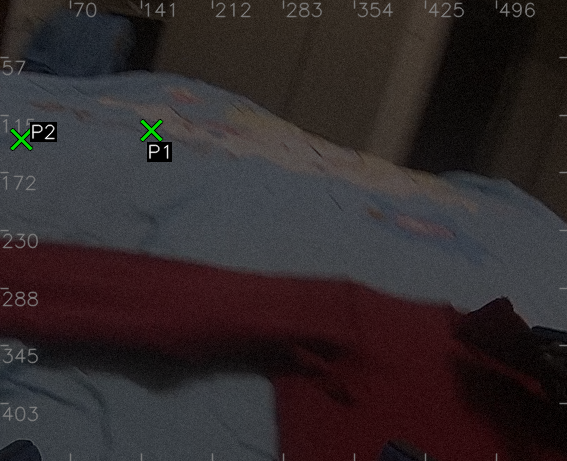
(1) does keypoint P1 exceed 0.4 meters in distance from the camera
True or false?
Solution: true
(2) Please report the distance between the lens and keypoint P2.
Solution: 0.65 meters
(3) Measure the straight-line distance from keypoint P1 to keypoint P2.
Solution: 0.44 meters
